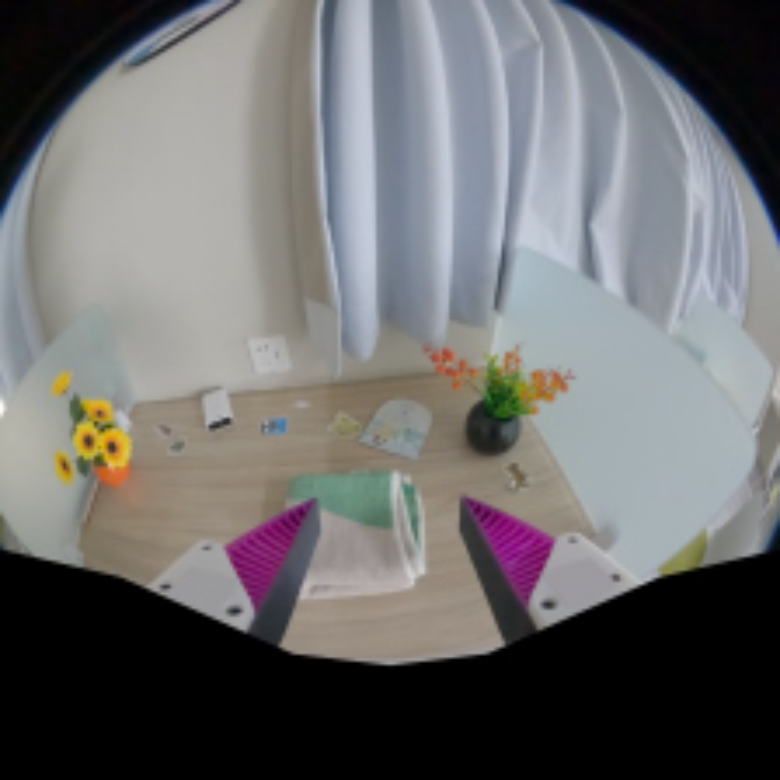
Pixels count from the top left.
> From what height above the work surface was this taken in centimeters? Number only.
42.6
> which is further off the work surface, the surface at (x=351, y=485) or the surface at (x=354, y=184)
surface at (x=354, y=184)
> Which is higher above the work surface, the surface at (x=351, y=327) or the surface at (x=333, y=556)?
surface at (x=351, y=327)
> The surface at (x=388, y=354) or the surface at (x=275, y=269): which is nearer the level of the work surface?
surface at (x=388, y=354)
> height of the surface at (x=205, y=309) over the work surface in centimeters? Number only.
22.3
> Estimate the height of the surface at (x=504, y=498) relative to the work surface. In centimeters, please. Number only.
0.0
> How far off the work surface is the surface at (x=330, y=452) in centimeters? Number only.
0.0
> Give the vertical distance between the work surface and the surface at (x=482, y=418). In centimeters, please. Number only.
7.1
